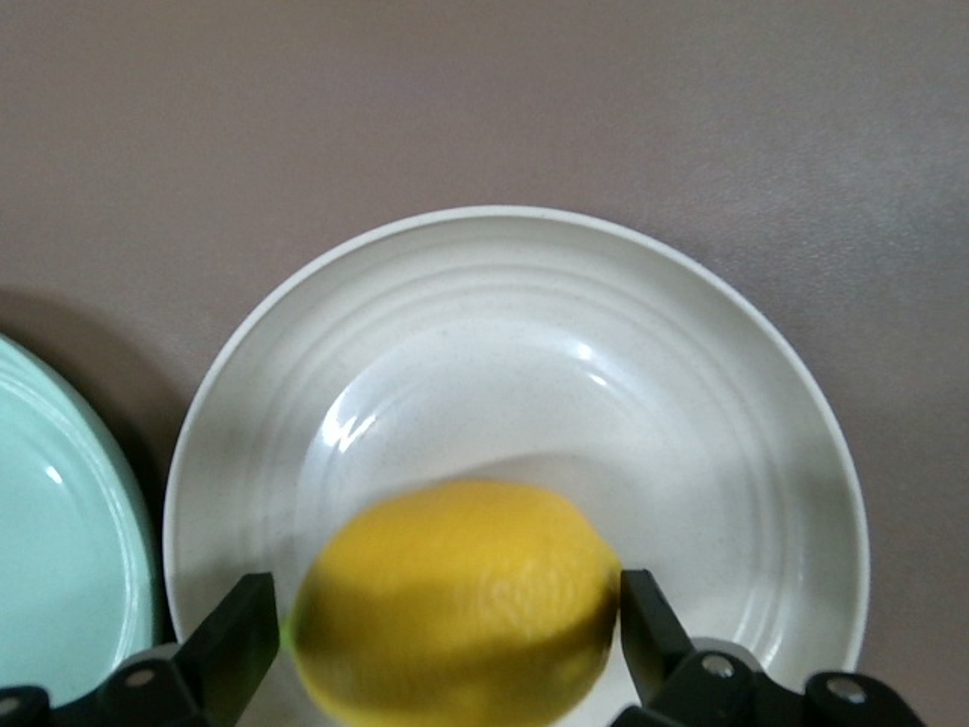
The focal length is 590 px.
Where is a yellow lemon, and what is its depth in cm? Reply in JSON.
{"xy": [456, 608], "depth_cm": 13.0}
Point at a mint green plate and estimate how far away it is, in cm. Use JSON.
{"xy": [46, 517], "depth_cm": 19.6}
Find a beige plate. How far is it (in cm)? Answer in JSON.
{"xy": [606, 349], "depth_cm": 17.0}
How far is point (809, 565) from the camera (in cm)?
15.8
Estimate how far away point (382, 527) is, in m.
0.14
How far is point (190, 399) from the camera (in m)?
0.20
